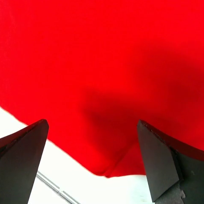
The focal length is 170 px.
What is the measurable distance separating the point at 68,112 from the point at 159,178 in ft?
0.53

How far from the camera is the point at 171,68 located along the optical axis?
0.532ft

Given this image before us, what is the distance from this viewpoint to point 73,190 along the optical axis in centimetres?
29.2

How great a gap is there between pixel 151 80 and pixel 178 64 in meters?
0.03

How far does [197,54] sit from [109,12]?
0.303ft

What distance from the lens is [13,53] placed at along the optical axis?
0.23m

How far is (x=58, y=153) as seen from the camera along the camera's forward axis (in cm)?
27.4

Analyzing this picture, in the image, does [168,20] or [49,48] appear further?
[49,48]

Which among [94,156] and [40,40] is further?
[94,156]

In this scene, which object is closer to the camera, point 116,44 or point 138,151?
point 116,44

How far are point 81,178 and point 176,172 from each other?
0.753 ft

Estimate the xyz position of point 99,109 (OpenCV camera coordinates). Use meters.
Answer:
(-0.004, 0.009, 0.210)

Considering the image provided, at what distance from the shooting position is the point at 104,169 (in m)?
0.24

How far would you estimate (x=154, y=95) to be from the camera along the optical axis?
17.8 centimetres

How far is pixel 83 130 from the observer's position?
0.764ft

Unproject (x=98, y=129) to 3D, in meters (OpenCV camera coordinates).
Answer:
(-0.005, 0.037, 0.222)

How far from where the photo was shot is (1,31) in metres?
0.23
